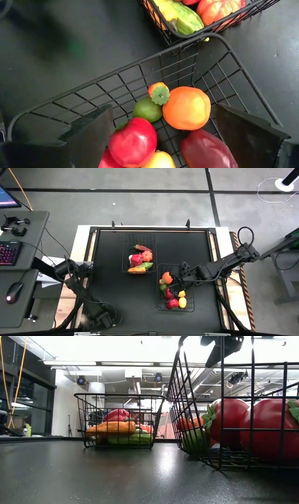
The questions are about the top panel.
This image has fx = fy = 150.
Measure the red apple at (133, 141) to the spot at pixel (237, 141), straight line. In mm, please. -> It comes to 145 mm.
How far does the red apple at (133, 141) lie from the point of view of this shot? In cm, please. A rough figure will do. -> I'd say 20 cm.
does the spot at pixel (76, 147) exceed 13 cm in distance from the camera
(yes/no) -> No.
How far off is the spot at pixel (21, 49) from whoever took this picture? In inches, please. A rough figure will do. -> 14 in from the camera.
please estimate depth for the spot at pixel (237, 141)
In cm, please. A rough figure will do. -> That's 8 cm.
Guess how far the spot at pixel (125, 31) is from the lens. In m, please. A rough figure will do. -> The camera is 0.35 m from the spot at pixel (125, 31).
